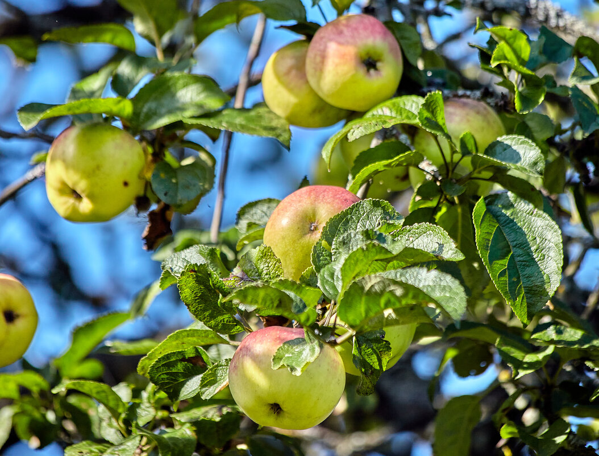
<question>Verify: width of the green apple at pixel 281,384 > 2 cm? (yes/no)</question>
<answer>yes</answer>
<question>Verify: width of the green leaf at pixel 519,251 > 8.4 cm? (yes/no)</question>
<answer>no</answer>
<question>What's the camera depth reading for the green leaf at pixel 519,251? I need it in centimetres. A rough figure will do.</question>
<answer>56 cm</answer>
